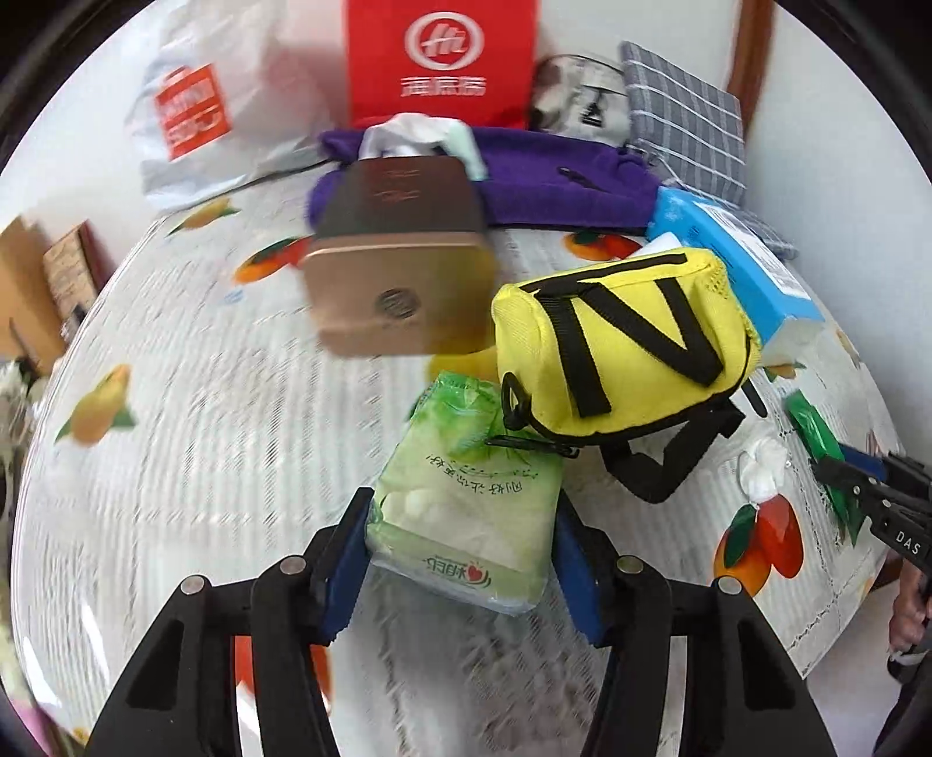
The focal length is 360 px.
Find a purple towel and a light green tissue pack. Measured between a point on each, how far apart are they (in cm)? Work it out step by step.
Purple towel: pixel (539, 185), depth ~ 22.9 cm
Light green tissue pack: pixel (461, 516), depth ~ 10.0 cm
Gap in the image plane ~ 20.6 cm
Depth gap = 22.9 - 10.0 = 12.9 cm
Distance = sqrt(gap in the image plane**2 + depth gap**2) = sqrt(20.6**2 + 12.9**2) = 24.3 cm
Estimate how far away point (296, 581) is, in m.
0.069
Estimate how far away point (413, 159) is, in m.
0.183
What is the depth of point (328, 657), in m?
0.097
